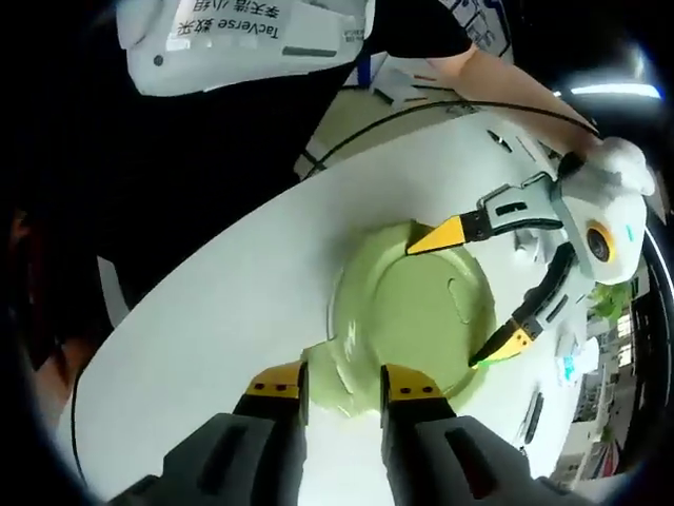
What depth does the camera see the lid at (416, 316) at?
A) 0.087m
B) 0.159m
B)
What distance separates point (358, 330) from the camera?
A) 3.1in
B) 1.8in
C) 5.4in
C)
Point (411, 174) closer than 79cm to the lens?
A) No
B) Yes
B)
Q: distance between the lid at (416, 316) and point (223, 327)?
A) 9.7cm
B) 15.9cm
B)
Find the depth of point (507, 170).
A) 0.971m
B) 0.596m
B)
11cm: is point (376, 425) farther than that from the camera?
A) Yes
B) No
A)
